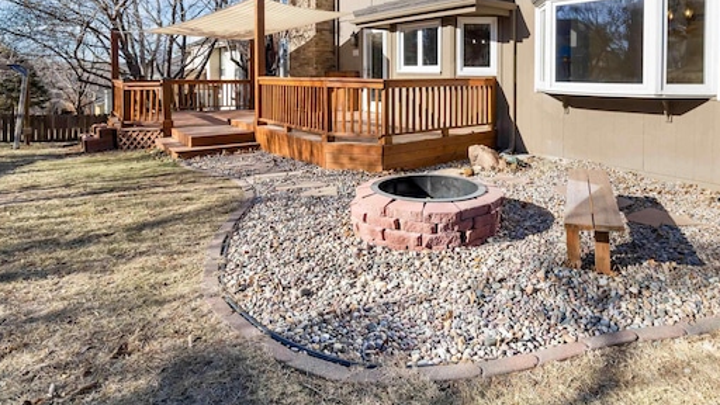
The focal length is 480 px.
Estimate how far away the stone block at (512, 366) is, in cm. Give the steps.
Edges: (481, 370), (538, 359)
Physical size ≈ 30.6 cm
Size in pixels = sqrt((538 - 481)^2 + (370 - 359)^2) = 58 px
Distance = focal length * physical size / size in pixels = 480 * 30.6 / 58 = 253.2 cm
